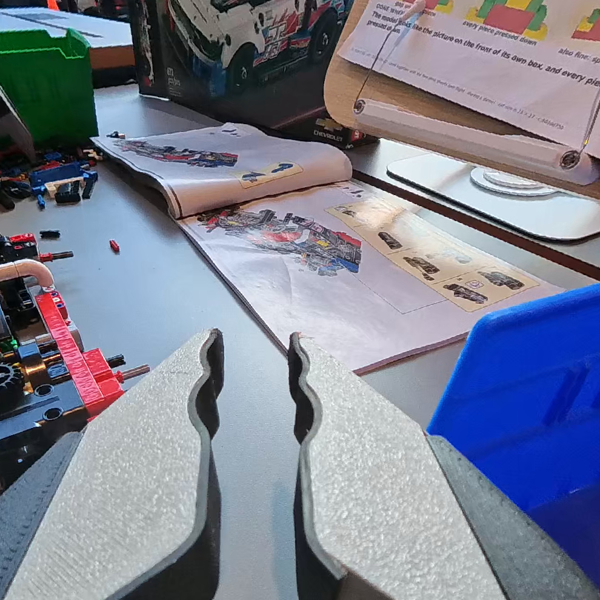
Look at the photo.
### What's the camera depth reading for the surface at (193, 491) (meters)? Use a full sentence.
The range from the camera to the surface at (193, 491) is 0.076 meters.

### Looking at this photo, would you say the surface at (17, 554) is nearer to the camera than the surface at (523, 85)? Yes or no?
yes

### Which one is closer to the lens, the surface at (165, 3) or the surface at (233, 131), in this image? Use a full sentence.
Of the surface at (165, 3) and the surface at (233, 131), nearest the camera position is the surface at (233, 131).

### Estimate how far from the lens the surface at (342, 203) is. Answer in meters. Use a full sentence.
The surface at (342, 203) sits 0.482 meters from the camera.

